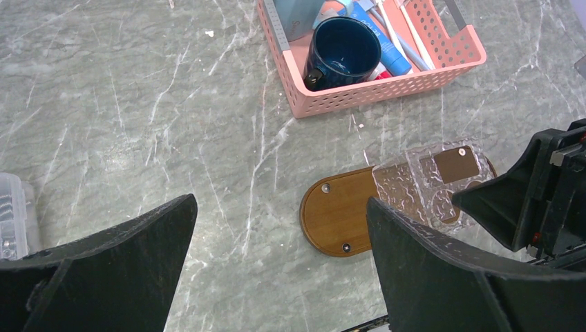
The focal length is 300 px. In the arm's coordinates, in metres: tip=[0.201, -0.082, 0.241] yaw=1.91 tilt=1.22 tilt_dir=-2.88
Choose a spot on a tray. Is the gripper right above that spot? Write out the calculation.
Tray: pixel (458, 54)
Spot straight below the gripper: (243, 240)
Error right in the image ≈ 0.304 m
Error up in the image ≈ 0.283 m
Image right, in the arm's axes = (cos(yaw), sin(yaw)) = (cos(1.91), sin(1.91)) = (-0.333, 0.943)
Image up, in the arm's axes = (-sin(yaw), cos(yaw)) = (-0.943, -0.333)
Move = error right · image right + error up · image up = 0.304 · (-0.333, 0.943) + 0.283 · (-0.943, -0.333) = (-0.368, 0.192) m
Target = tip + move = (0.201, -0.082) + (-0.368, 0.192) = (-0.167, 0.110) m
Distance to move = √((-0.368)² + 0.192²) = 0.415 m
Lined up (within 0.02 m)? 0.415 ≥ 0.02, so no
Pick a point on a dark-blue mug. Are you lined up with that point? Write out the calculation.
Dark-blue mug: pixel (345, 48)
Spot straight below the gripper: (243, 240)
Error right in the image ≈ 0.120 m
Error up in the image ≈ 0.265 m
Image right, in the arm's axes = (cos(yaw), sin(yaw)) = (cos(1.91), sin(1.91)) = (-0.333, 0.943)
Image up, in the arm's axes = (-sin(yaw), cos(yaw)) = (-0.943, -0.333)
Move = error right · image right + error up · image up = 0.120 · (-0.333, 0.943) + 0.265 · (-0.943, -0.333) = (-0.290, 0.025) m
Target = tip + move = (0.201, -0.082) + (-0.290, 0.025) = (-0.089, -0.057) m
Distance to move = √((-0.290)² + 0.025²) = 0.291 m
Lined up (within 0.02 m)? 0.291 ≥ 0.02, so no
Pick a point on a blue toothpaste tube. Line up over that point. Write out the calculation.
Blue toothpaste tube: pixel (395, 62)
Spot straight below the gripper: (243, 240)
Error right in the image ≈ 0.211 m
Error up in the image ≈ 0.271 m
Image right, in the arm's axes = (cos(yaw), sin(yaw)) = (cos(1.91), sin(1.91)) = (-0.333, 0.943)
Image up, in the arm's axes = (-sin(yaw), cos(yaw)) = (-0.943, -0.333)
Move = error right · image right + error up · image up = 0.211 · (-0.333, 0.943) + 0.271 · (-0.943, -0.333) = (-0.326, 0.109) m
Target = tip + move = (0.201, -0.082) + (-0.326, 0.109) = (-0.125, 0.027) m
Distance to move = √((-0.326)² + 0.109²) = 0.344 m
Lined up to begin with (within 0.02 m)? 0.344 ≥ 0.02, so no
